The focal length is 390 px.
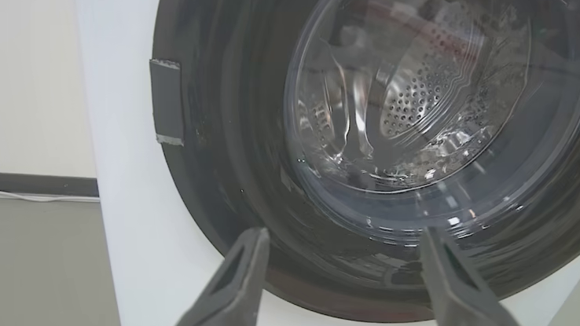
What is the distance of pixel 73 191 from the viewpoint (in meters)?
1.04

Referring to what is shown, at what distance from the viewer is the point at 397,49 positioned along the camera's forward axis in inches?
13.59

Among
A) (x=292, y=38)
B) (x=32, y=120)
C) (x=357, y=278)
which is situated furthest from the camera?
(x=32, y=120)

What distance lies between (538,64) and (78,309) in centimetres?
78.2

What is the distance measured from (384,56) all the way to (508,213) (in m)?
0.23

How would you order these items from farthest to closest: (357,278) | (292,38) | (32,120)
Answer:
(32,120)
(357,278)
(292,38)

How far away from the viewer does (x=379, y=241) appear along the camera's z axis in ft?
1.31

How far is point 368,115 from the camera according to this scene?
0.38 m

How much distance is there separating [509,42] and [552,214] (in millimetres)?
194

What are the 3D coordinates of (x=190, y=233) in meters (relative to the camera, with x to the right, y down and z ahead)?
(-0.094, 0.069, 0.378)

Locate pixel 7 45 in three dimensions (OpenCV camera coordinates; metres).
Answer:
(-0.594, -0.247, 0.895)

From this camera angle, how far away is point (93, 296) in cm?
72.1

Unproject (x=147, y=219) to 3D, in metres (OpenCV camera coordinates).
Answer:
(-0.129, 0.053, 0.368)

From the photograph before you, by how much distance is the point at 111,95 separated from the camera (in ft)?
1.02

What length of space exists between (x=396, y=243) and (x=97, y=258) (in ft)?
2.10

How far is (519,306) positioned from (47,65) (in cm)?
104.6

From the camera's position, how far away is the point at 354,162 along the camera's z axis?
39.4cm

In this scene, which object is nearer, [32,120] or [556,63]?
[556,63]

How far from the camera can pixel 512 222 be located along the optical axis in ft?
1.28

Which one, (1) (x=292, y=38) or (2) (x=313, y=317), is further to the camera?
(2) (x=313, y=317)

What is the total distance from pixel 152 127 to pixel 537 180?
388 millimetres

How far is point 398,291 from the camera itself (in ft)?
1.35

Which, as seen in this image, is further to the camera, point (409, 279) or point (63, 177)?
point (63, 177)
